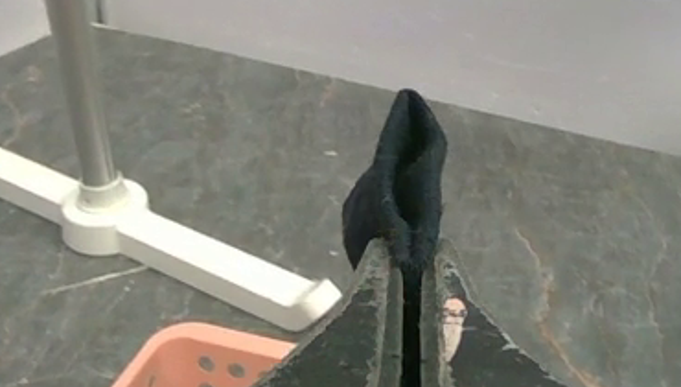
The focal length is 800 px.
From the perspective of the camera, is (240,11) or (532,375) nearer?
(532,375)

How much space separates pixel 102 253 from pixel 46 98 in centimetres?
26.2

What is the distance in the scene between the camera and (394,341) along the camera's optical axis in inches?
3.85

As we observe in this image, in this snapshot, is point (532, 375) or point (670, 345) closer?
point (532, 375)

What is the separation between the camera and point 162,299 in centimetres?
52.1

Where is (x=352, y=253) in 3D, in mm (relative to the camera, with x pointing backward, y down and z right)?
(-169, 12, 3)

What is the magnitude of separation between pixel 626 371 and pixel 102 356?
1.022ft

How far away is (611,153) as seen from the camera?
28.20 inches

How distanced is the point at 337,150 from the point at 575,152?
0.22 meters

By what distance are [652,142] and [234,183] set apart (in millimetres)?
412

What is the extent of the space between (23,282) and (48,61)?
363 mm

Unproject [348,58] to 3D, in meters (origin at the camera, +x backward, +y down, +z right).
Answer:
(-0.852, -0.145, 0.011)

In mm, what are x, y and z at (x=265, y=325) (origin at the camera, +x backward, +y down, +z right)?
(-502, 81, -44)

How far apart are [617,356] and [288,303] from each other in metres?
0.21

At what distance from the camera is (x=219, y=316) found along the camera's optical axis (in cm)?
51.1

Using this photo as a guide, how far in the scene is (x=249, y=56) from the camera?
2.950 ft

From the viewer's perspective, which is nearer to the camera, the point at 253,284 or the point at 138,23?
the point at 253,284

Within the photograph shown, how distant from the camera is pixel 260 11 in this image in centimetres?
87.0

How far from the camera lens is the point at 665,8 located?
27.50 inches

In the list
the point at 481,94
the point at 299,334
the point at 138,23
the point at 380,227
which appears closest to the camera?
the point at 380,227

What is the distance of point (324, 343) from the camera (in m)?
0.10

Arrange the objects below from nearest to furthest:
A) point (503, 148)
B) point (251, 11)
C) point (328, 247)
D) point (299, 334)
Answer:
1. point (299, 334)
2. point (328, 247)
3. point (503, 148)
4. point (251, 11)

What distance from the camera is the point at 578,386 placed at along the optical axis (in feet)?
1.53
